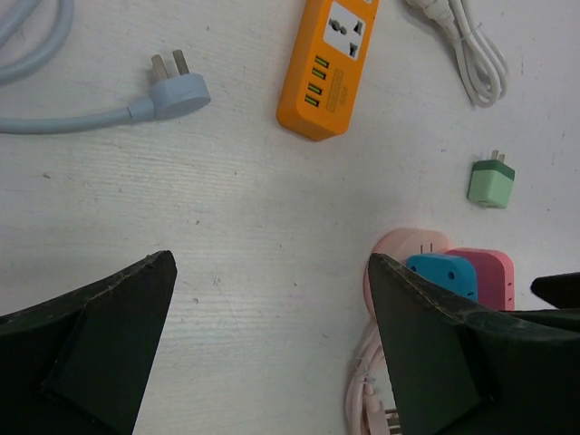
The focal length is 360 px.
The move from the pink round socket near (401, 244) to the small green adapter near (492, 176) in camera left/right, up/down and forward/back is 118 mm to the right, 68 mm up and 63 mm forward.
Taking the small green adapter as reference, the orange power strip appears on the left side in the photo.
